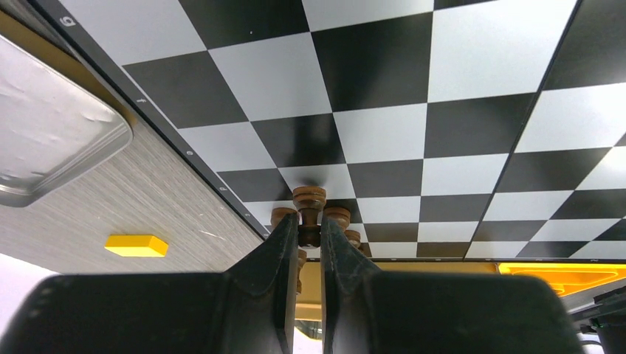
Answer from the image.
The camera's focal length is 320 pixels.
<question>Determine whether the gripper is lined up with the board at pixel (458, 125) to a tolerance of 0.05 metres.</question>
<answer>No</answer>
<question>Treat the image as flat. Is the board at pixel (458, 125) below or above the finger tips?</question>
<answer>Above</answer>
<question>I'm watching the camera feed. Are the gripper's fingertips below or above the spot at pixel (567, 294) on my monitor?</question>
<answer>Above</answer>
